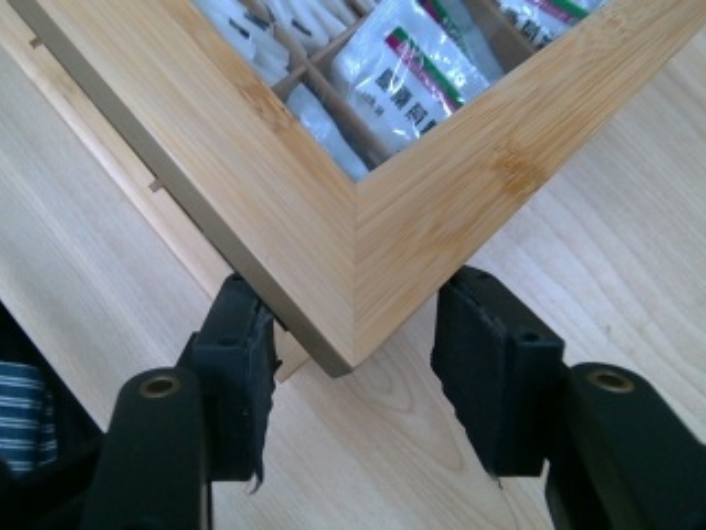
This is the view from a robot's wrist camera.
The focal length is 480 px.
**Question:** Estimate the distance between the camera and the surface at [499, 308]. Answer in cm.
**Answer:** 8.3 cm

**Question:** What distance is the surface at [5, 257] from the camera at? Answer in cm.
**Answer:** 22.0 cm

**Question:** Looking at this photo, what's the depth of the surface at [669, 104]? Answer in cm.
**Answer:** 27.3 cm

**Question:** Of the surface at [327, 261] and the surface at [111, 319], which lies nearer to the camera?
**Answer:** the surface at [327, 261]

